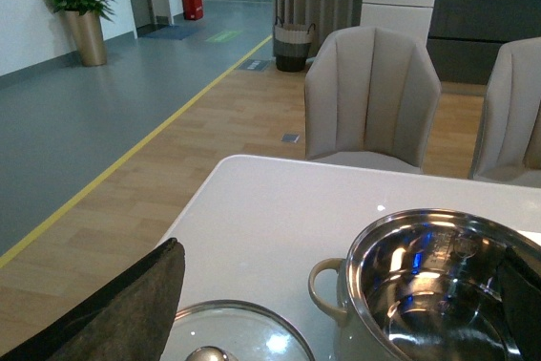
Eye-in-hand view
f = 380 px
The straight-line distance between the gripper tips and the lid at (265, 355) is 15.9 in.
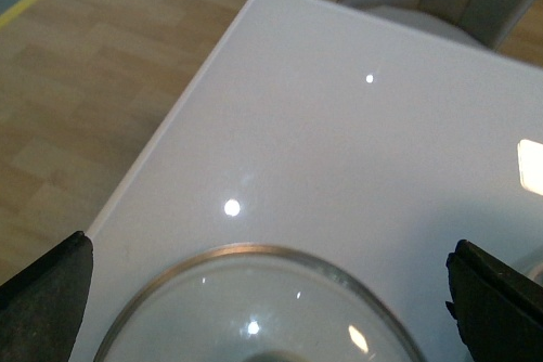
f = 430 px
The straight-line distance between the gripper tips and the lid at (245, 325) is 9.4 in.
